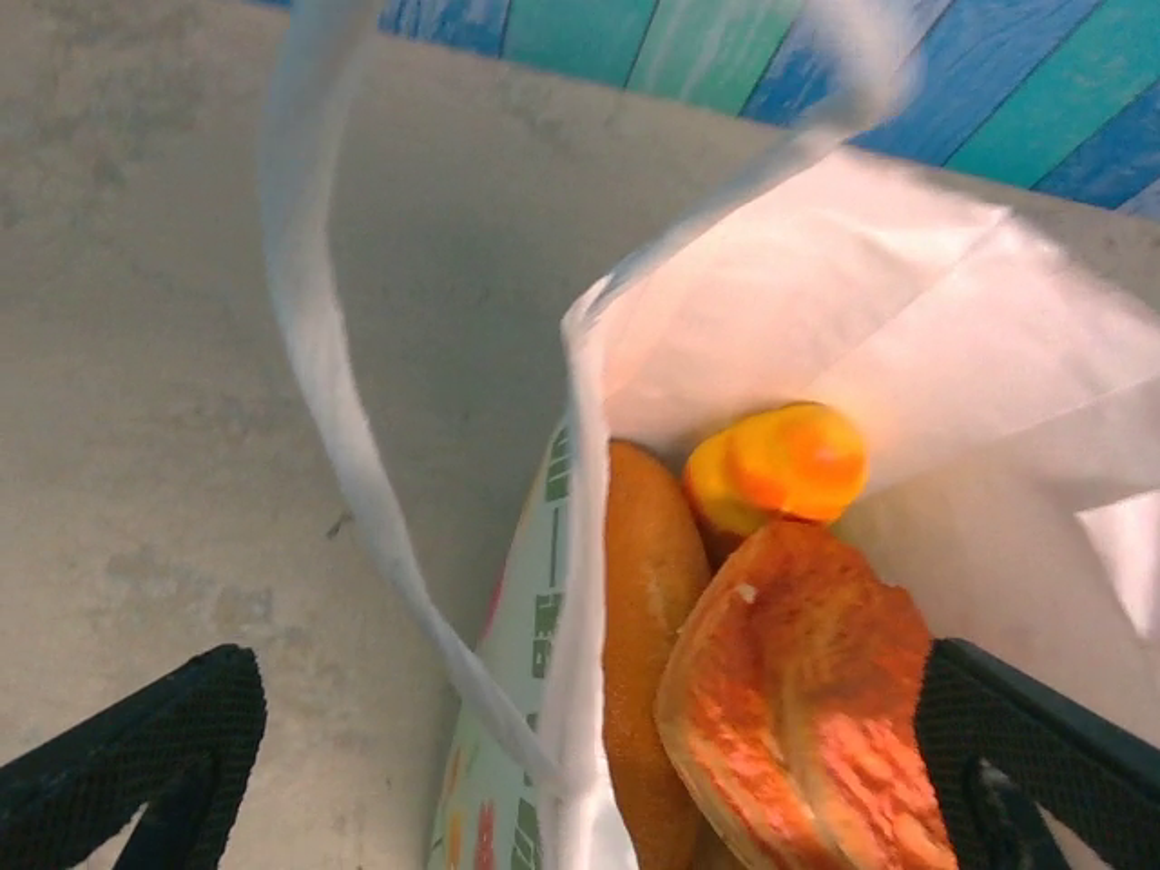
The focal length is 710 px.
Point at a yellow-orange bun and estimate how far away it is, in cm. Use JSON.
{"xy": [796, 464], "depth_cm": 24.8}
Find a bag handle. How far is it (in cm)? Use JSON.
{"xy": [312, 327], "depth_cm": 38.1}
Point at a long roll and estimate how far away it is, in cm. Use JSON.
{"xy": [647, 600], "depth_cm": 23.3}
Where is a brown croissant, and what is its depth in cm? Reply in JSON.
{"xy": [807, 716], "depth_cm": 17.6}
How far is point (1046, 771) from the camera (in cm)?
6.9
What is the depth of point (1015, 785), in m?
0.08
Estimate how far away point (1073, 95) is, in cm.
53.5
